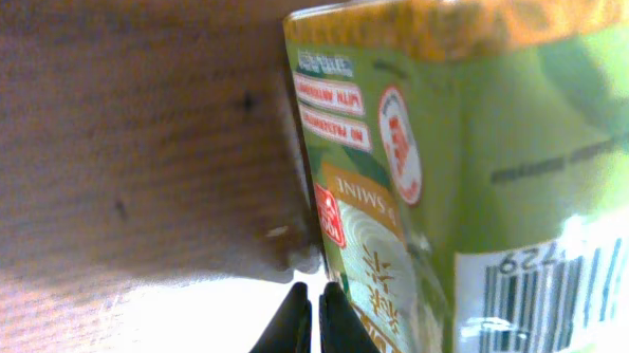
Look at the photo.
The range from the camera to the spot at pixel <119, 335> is 9.1 cm.
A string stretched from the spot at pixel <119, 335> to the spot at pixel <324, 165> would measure 7.2 cm.
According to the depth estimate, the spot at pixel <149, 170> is 7.7 cm from the camera.
